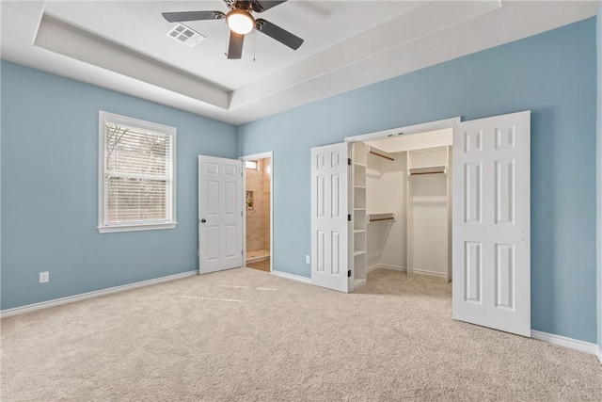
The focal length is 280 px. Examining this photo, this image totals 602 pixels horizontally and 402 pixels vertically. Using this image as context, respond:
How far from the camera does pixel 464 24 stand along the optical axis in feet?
8.59

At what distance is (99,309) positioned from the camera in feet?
11.0

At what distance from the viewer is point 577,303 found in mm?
2473

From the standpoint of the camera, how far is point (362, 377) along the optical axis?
2039 mm

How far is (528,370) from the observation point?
211cm

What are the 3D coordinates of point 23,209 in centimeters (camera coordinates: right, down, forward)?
(-321, 10, 327)

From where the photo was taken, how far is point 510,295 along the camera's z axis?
269cm

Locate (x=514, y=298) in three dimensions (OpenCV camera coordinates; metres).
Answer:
(2.01, 0.92, 2.66)

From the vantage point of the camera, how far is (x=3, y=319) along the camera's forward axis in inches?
121

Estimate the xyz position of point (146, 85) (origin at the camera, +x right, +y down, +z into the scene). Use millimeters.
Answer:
(-2093, -1565, 3828)

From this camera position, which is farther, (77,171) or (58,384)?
(77,171)

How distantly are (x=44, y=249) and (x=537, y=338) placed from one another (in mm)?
5375

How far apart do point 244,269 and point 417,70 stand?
425cm

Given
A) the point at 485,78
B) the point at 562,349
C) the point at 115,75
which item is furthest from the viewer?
the point at 115,75

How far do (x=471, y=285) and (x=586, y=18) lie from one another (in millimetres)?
2592

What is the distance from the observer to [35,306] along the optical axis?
3.33m

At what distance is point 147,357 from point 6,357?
115cm

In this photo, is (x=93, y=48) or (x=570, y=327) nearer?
(x=570, y=327)

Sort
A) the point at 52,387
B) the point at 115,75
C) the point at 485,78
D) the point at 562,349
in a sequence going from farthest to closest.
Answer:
the point at 115,75, the point at 485,78, the point at 562,349, the point at 52,387

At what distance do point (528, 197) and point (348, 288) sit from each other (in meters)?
2.34

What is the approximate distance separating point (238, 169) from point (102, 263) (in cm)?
270

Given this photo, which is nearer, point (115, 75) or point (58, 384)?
point (58, 384)

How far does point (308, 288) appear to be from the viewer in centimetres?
418
